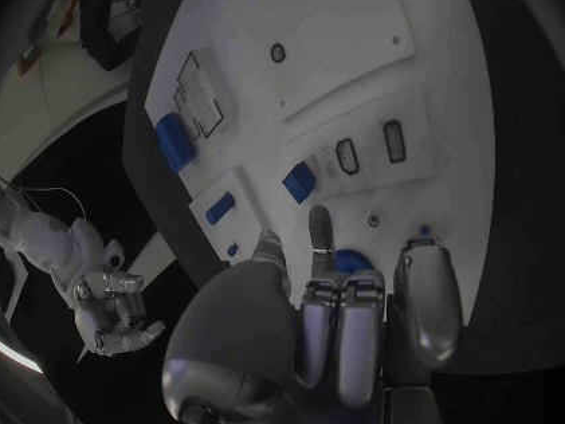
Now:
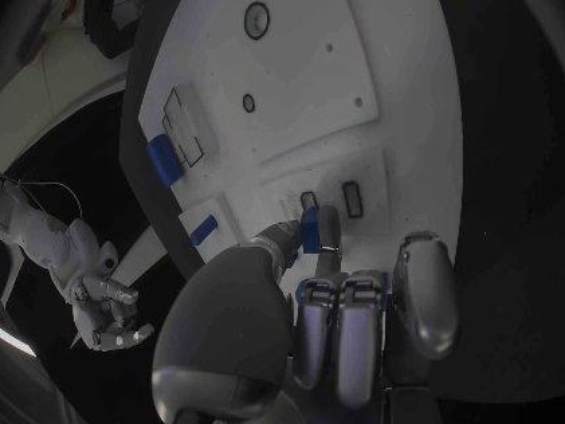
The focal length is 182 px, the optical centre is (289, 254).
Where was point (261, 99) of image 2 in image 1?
[291, 47]
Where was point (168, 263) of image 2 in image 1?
[177, 268]
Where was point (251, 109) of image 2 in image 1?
[281, 58]
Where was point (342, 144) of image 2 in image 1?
[380, 86]
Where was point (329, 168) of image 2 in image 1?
[368, 109]
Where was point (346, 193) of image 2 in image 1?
[388, 135]
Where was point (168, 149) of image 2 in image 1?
[178, 129]
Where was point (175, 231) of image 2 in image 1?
[184, 226]
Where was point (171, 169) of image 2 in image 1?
[182, 149]
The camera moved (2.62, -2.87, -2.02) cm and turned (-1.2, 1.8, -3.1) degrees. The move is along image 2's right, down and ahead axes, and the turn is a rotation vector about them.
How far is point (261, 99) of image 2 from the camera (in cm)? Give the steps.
Same point in image 1: (291, 47)
Lens distortion: too large to triangulate
Estimated depth ≈ 11.6 cm
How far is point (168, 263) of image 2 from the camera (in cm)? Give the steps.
Same point in image 1: (177, 268)
Lens distortion: too large to triangulate
Estimated depth ≈ 130.6 cm
